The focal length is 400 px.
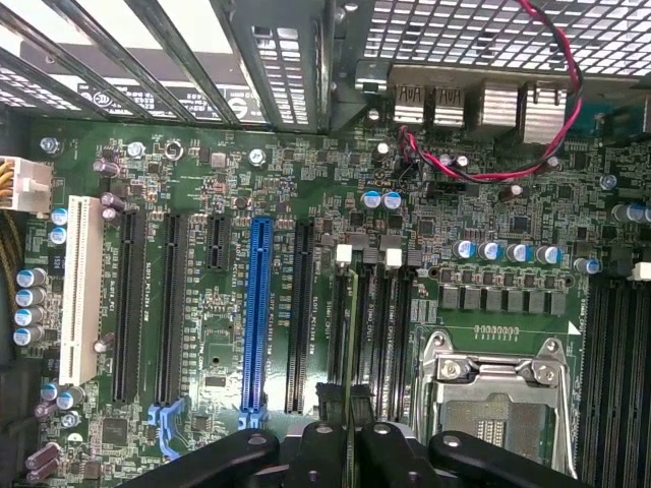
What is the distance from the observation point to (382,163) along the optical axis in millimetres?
193

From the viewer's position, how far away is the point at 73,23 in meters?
0.105

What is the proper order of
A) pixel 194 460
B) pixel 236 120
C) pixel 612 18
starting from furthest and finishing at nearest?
pixel 236 120 > pixel 612 18 > pixel 194 460

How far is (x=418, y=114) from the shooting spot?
177mm

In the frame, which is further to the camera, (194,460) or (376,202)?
(376,202)

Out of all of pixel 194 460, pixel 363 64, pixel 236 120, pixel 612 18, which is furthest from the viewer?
pixel 236 120

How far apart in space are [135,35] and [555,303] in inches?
7.84

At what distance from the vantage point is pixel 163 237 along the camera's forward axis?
19.3cm

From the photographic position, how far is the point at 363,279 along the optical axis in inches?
7.48

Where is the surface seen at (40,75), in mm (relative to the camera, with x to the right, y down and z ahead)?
(-103, -62, 143)

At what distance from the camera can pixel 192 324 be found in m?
0.193

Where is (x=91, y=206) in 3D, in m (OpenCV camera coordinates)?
(-0.106, -0.019, 0.180)

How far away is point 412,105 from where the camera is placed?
0.579ft

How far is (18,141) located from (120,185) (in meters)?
0.052

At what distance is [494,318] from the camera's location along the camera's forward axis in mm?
194

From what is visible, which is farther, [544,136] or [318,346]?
[318,346]

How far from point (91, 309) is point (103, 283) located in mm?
14

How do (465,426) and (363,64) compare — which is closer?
(363,64)

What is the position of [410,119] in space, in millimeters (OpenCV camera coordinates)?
(38, -57, 177)

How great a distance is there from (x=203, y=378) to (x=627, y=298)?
207 millimetres

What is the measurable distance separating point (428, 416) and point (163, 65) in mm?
184

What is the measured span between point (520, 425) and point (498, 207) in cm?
10.6

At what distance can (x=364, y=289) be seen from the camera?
191mm
